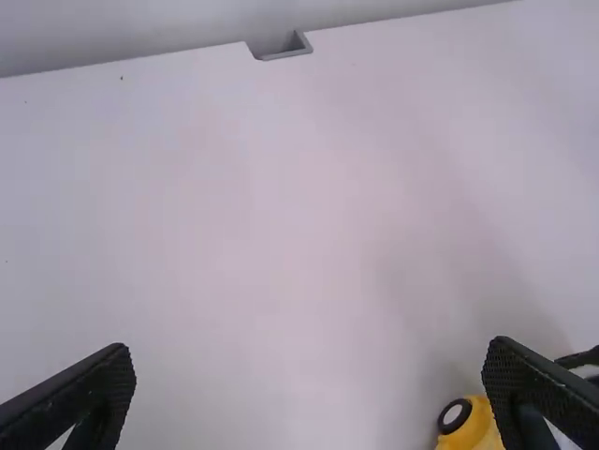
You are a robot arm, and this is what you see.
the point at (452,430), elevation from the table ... 2.3cm
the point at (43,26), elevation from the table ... 2.0cm
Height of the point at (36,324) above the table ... 0.0cm
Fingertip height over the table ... 15.8cm
